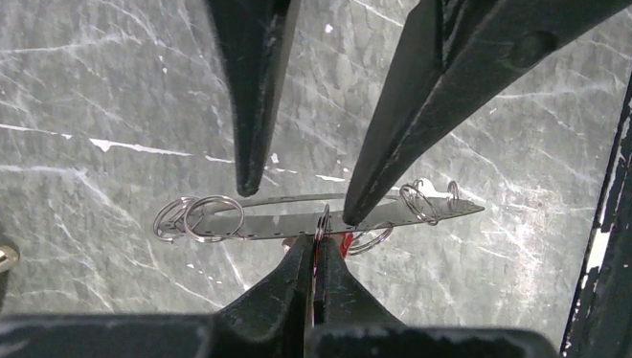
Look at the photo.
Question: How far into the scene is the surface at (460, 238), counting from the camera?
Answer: I'd say 32.5cm.

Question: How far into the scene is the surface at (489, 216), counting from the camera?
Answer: I'd say 31.8cm.

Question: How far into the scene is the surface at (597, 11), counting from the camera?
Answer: I'd say 6.6cm.

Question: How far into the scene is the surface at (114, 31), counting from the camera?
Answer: I'd say 36.9cm.

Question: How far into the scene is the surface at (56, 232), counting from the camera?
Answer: I'd say 40.9cm.

